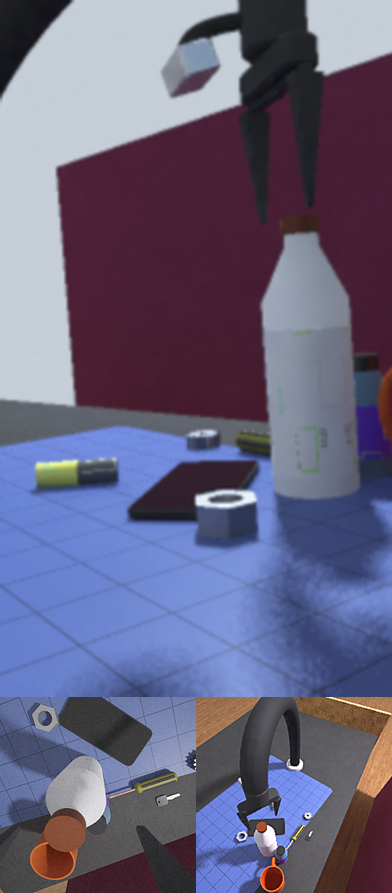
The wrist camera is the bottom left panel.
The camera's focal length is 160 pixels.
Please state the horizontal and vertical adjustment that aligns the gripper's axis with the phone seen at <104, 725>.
1.2 in right and 3.0 in up.
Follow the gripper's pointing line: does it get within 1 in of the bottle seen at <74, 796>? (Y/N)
Y.
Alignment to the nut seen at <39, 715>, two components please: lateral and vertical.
3.2 in left and 3.6 in up.
